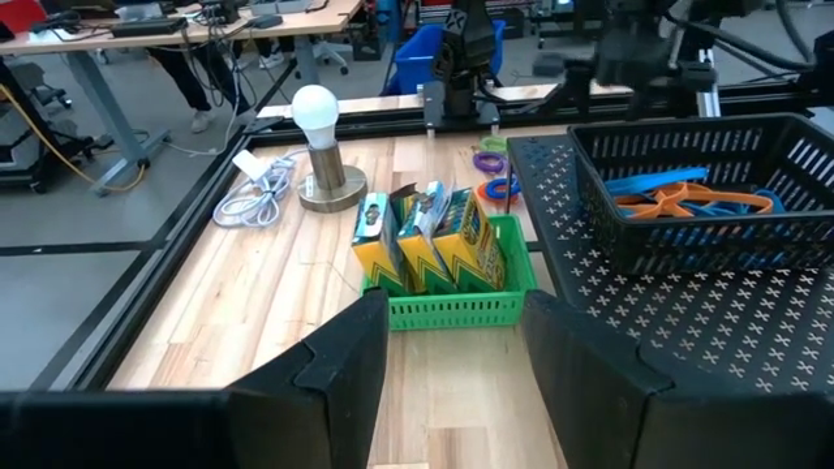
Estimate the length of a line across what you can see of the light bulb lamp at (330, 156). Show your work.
Real span ≈ 15.6 cm
Edges: (325, 88), (334, 211)
Span in the image = √((334 − 325)² + (211 − 88)²) = 123 px
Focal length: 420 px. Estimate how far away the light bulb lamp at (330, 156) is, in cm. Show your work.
Depth = focal length × real span ÷ span in the image = 420 × 15.6 ÷ 123 = 53.3 cm
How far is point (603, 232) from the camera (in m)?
0.257
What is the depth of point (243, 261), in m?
0.505
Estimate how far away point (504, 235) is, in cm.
44.4
